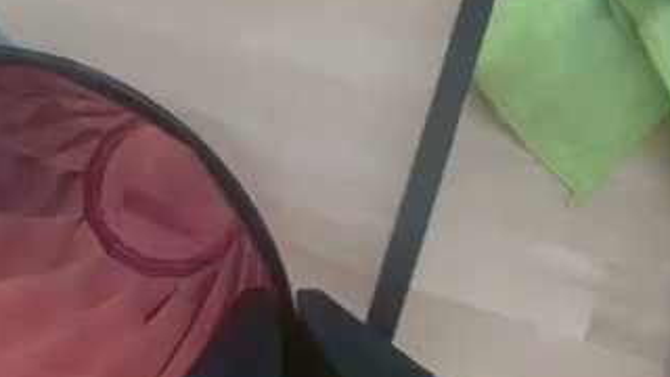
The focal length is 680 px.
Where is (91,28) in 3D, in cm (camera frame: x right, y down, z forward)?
(-10.5, -7.0, 28.5)

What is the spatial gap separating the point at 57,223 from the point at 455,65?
161 millimetres

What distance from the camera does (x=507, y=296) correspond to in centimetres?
41.0

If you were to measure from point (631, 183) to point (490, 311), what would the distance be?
10.7 centimetres

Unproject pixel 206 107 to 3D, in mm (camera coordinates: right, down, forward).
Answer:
(-53, -33, 277)

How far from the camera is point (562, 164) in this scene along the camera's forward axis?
0.421 metres

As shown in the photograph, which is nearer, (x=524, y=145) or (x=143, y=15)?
(x=143, y=15)

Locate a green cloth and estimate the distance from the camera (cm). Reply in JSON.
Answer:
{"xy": [662, 49], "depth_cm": 39.6}

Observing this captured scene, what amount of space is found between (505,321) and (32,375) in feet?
1.071

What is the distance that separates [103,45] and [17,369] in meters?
0.192

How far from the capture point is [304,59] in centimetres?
27.9

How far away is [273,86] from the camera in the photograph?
0.910 ft

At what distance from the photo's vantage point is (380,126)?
273mm

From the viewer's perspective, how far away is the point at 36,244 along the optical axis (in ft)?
0.414

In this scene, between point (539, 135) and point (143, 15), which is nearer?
point (143, 15)

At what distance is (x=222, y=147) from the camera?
10.79 inches

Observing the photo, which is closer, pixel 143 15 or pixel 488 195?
pixel 143 15

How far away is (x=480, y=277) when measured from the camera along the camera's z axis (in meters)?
0.412
